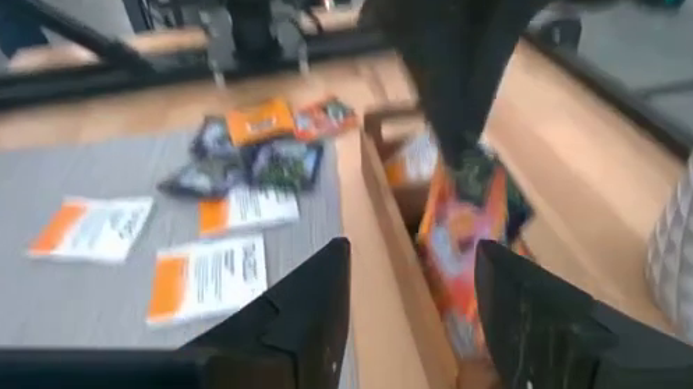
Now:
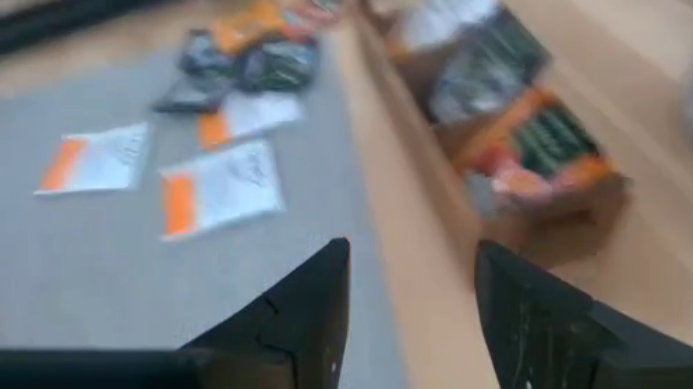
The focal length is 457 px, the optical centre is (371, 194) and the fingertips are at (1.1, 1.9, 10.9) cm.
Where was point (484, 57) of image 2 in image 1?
[476, 203]
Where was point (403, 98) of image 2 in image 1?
[397, 223]
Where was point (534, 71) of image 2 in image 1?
[520, 226]
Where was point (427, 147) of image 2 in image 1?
[414, 280]
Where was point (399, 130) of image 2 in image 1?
[389, 254]
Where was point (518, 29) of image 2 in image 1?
[509, 184]
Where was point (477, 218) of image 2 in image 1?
[456, 362]
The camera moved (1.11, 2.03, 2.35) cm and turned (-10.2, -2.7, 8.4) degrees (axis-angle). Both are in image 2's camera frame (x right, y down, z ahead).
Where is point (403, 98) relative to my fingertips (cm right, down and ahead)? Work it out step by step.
Match in image 1: (397, 223)
Lens distortion: small
Corrected for the turn = (397, 223) rotated by (10.2, 2.7, -8.4) degrees = (417, 136)
Shift in y = 136 − 98 = 38 px
Pixels from centre = 136 − 194 = -58 px
Depth = (focal length × move down − pixels from centre × move ahead) / shift = (457 × 2.03 − (-58) × 2.35) / 38 = (927.71 − (-136.3)) / 38 = 1064.01 / 38 = 28.0 cm
Right of the camera = (x − centre x) × depth / focal length = (403 − 371) × 28.0 / 457 = 2.0 cm
Down from the camera = (y − centre y) × depth / focal length = (98 − 194) × 28.0 / 457 = -5.9 cm
Offset = (right, down, depth) − fingertips = (2.0, -5.9, 28.0) − (1.1, 1.9, 10.9) = (0.9, -7.8, 17.1) cm
Between the fingers? no
